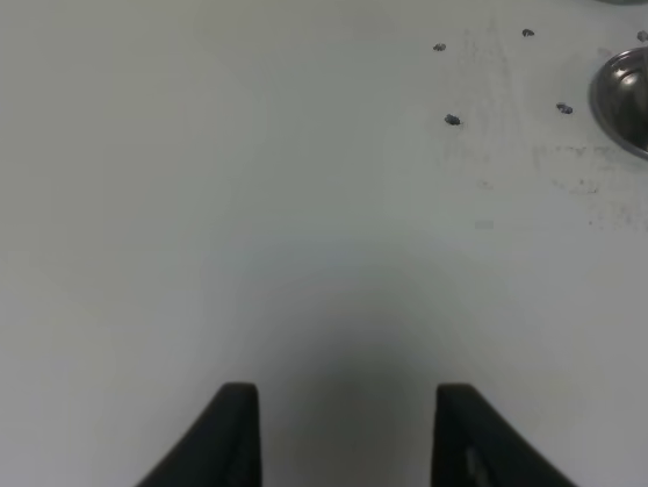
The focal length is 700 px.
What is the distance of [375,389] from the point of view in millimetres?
316

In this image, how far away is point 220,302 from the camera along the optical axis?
333 mm

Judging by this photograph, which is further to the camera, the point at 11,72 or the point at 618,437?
the point at 11,72

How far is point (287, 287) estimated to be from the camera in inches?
13.28

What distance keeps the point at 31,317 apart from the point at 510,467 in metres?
0.280

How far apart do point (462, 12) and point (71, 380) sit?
0.995 feet

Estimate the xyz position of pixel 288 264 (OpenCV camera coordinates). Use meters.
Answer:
(-0.017, 0.010, 0.343)

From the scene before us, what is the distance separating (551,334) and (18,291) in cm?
24.8

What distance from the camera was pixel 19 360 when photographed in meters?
0.317

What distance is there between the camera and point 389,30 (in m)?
0.421

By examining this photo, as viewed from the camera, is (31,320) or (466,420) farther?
(31,320)

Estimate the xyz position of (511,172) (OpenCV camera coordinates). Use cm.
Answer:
(9.9, -3.7, 37.3)

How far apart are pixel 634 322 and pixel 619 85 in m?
0.139

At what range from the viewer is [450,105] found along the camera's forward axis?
39.4cm

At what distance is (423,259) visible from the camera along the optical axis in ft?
1.136

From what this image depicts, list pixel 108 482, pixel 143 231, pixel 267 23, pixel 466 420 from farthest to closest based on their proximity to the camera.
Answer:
pixel 267 23 → pixel 143 231 → pixel 108 482 → pixel 466 420

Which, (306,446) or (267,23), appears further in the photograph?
(267,23)

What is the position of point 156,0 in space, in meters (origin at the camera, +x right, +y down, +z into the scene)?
(-0.102, -0.147, 0.428)

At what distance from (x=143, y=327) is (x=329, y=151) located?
0.436 ft

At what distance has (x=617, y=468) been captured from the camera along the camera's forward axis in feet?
0.988

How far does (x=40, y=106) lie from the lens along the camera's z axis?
0.387m

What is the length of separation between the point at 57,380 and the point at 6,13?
23.7 cm

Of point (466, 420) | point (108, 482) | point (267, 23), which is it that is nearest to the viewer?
point (466, 420)
